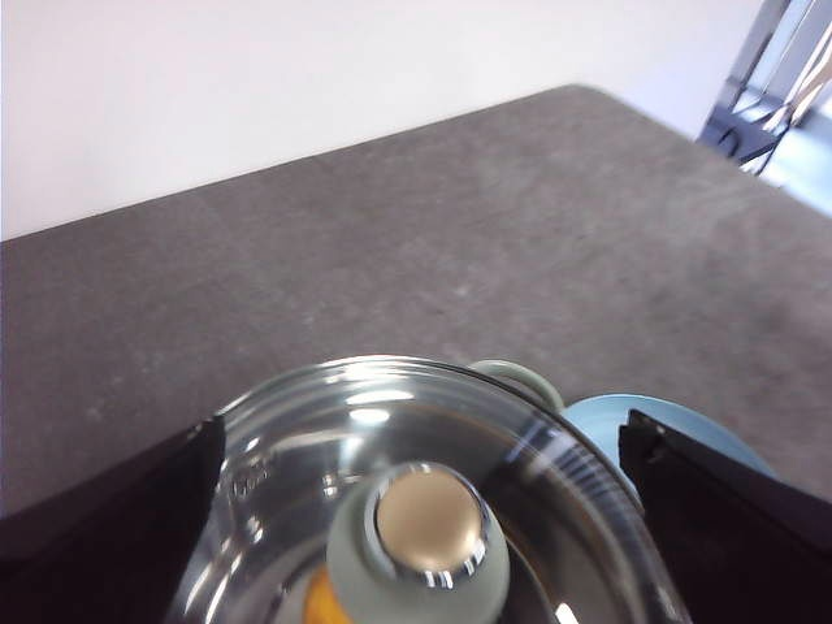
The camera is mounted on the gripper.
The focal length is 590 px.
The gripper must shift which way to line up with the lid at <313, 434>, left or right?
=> left
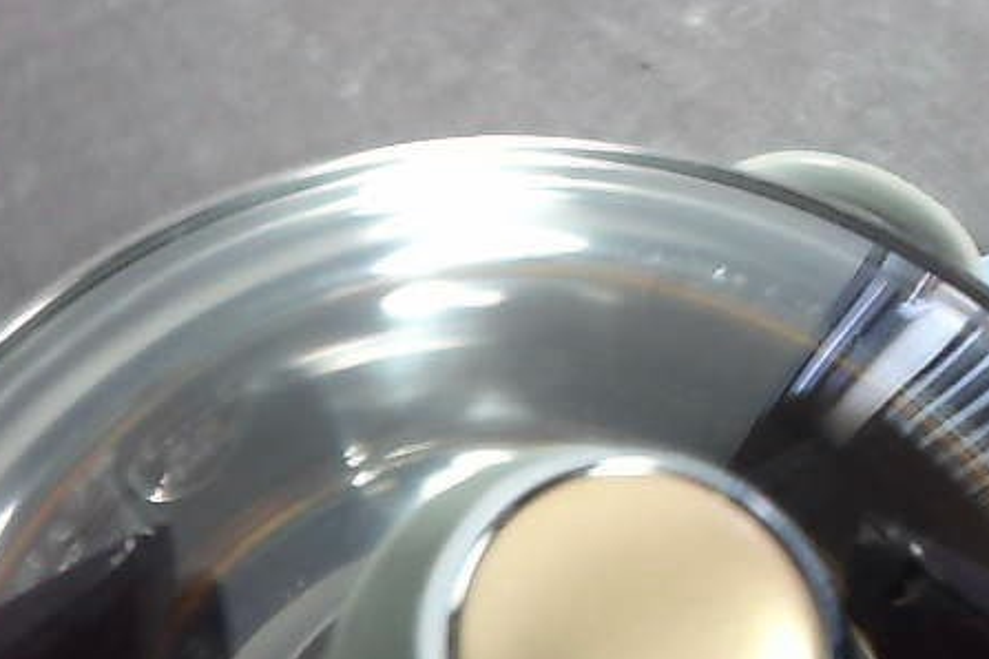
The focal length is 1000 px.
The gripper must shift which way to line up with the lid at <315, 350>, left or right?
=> left
